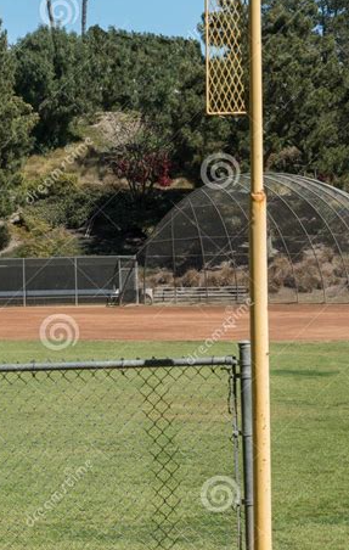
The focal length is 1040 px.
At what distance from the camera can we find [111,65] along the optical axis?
220ft

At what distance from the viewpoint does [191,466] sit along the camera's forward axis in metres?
10.5

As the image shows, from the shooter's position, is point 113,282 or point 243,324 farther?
point 113,282

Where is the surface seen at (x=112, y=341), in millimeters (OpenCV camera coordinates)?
(-1528, 1633, 25700)

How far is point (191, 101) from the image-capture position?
52.8 meters

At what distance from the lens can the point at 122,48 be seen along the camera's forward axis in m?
70.1

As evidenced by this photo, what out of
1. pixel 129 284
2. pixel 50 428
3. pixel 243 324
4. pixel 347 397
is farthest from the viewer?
pixel 129 284

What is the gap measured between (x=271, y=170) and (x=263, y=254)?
161 feet

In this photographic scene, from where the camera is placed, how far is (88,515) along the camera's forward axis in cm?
865

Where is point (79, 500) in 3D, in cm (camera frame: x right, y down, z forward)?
(-83, 197, 911)

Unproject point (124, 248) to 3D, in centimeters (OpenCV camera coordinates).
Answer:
(-262, -137, 5474)

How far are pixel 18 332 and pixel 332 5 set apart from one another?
54537mm

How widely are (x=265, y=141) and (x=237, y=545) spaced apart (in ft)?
140

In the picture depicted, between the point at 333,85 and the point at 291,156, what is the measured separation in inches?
201

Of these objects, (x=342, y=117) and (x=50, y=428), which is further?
(x=342, y=117)

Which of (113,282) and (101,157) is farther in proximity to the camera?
(101,157)

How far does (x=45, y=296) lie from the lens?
45070 millimetres

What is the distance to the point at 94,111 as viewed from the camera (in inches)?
2577

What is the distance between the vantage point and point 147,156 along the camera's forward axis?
188ft

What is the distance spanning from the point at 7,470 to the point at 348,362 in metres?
11.3

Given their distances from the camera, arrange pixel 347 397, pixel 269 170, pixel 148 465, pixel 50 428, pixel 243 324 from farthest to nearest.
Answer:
pixel 269 170 → pixel 243 324 → pixel 347 397 → pixel 50 428 → pixel 148 465

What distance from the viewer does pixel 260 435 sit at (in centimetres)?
605

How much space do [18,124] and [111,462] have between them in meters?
44.1
